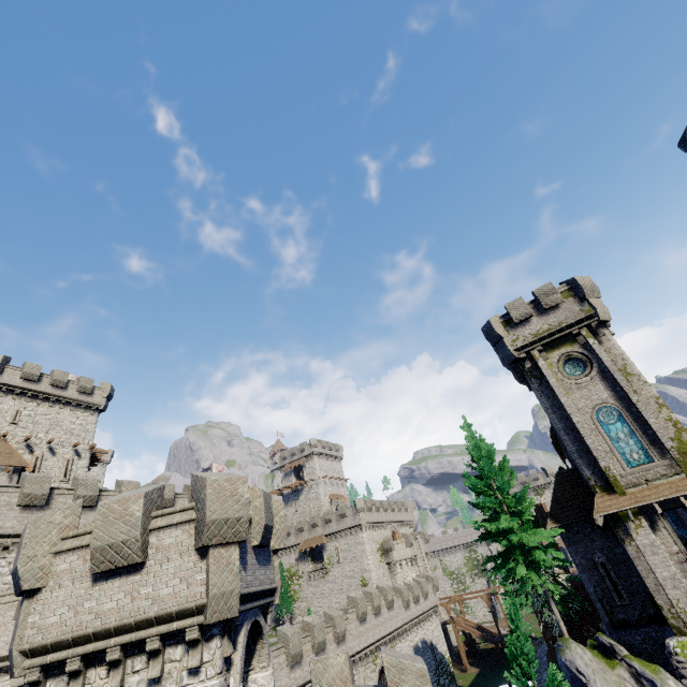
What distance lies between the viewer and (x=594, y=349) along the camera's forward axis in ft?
75.2

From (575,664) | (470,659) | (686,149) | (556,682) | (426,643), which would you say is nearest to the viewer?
(686,149)

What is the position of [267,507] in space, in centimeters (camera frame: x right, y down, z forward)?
(-285, 616, 1292)

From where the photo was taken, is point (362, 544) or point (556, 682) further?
point (362, 544)

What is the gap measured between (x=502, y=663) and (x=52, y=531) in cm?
5949

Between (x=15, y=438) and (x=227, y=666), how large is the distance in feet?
121

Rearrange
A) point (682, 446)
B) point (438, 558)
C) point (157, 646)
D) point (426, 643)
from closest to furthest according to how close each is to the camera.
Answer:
point (157, 646)
point (682, 446)
point (426, 643)
point (438, 558)

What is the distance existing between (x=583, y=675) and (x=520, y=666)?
29.0 feet

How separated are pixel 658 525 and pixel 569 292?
15.0 m

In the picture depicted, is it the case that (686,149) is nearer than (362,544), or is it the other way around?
(686,149)

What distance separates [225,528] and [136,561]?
2.42m

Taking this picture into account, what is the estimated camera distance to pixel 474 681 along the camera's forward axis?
1702 inches

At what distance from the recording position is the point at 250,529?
1202cm

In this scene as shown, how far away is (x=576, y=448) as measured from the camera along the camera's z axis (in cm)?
2197

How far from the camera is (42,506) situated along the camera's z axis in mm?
22297

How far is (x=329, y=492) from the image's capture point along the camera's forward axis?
6950 centimetres

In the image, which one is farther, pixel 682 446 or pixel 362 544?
pixel 362 544

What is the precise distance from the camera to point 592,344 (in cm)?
2308

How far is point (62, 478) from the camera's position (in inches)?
1350

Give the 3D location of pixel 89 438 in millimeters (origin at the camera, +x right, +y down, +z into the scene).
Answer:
(-28131, 10527, 38062)

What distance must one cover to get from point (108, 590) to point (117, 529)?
59.9 inches

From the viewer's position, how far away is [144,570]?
9.58 meters

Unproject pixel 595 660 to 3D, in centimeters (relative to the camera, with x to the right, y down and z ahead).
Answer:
(1257, 1584, 1716)
